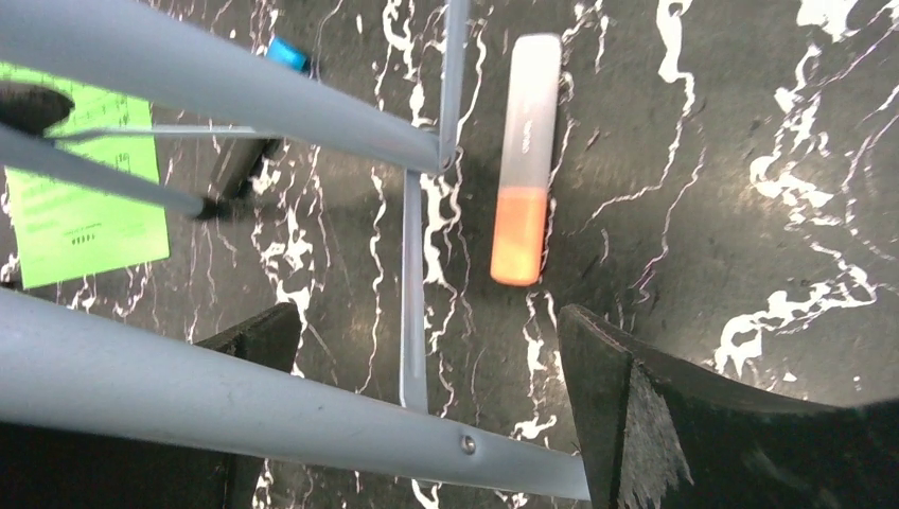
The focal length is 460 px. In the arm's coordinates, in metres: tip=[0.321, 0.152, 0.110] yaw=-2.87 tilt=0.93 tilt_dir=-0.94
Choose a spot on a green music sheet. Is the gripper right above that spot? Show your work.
Green music sheet: pixel (88, 232)
Spot straight below the gripper: (513, 289)
Error right in the image ≈ -0.367 m
Error up in the image ≈ 0.037 m
Image right, in the arm's axes = (cos(yaw), sin(yaw)) = (cos(-2.87), sin(-2.87)) = (-0.963, -0.268)
Image up, in the arm's axes = (-sin(yaw), cos(yaw)) = (0.268, -0.963)
Move = error right × image right + error up × image up = -0.367 × (-0.963, -0.268) + 0.037 × (0.268, -0.963) = (0.363, 0.063) m
Goal = tip + move = (0.321, 0.152) + (0.363, 0.063) = (0.684, 0.215) m
Length of the move = √(0.363² + 0.063²) = 0.368 m
Lined up (within 0.02 m)? 0.368 ≥ 0.02, so no
